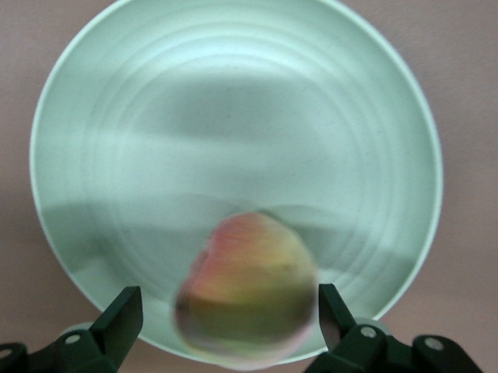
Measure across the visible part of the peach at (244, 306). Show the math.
Physical size ≈ 7.6 cm
Edge pixels: (215, 354), (292, 230)
Size in pixels = √((292 − 215)² + (354 − 230)²) = 146 px
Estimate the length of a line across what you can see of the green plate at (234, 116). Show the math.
Physical size ≈ 22.4 cm
Edge pixels: (32, 185), (442, 185)
Size in pixels = 442 − 32 = 410 px
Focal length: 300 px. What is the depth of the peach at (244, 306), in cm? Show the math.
Depth = focal length × physical size ÷ size in pixels = 300 × 7.6 ÷ 146 = 15.6 cm
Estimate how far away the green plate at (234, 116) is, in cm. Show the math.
Depth = focal length × physical size ÷ size in pixels = 300 × 22.4 ÷ 410 = 16.4 cm
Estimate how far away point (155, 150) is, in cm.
17.6
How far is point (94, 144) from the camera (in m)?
0.18
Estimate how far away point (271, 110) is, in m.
0.16
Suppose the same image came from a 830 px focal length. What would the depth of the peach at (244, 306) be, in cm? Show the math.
Depth = focal length × physical size ÷ size in pixels = 830 × 7.6 ÷ 146 = 43.2 cm
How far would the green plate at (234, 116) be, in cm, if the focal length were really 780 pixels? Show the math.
Depth = focal length × physical size ÷ size in pixels = 780 × 22.4 ÷ 410 = 42.6 cm
